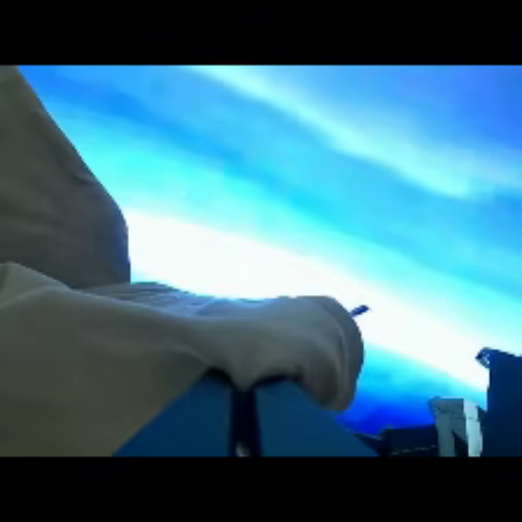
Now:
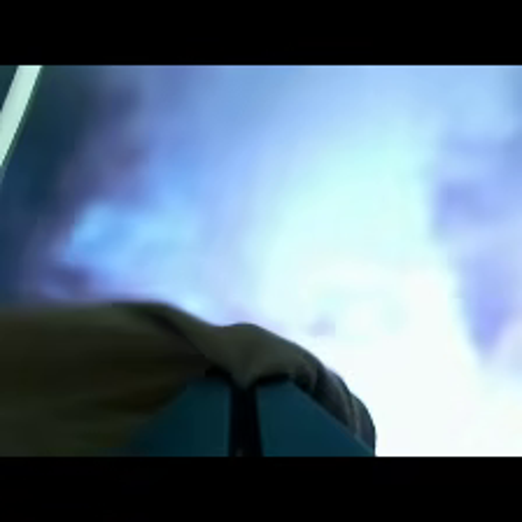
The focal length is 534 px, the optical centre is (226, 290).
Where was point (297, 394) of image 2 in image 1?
on the gripper
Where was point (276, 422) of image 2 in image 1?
on the gripper
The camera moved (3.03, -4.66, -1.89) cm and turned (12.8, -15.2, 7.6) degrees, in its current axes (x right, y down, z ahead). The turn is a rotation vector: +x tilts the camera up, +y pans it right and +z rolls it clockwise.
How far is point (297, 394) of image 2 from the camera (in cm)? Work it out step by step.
In image 1: it moves with the camera, so can't triangulate
Depth ≈ 13.1 cm
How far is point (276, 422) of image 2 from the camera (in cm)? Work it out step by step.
In image 1: it moves with the camera, so can't triangulate
Depth ≈ 11.8 cm
